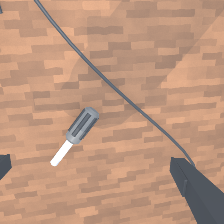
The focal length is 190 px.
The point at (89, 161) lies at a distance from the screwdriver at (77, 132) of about 2.3 in.
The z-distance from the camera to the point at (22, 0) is 7.3 in.
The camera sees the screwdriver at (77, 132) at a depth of 8.4 in.
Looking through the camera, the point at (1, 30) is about 7.5 in away.
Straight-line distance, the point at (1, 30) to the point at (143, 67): 6.2 in.
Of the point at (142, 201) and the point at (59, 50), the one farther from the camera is the point at (142, 201).
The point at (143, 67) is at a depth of 8.9 in.
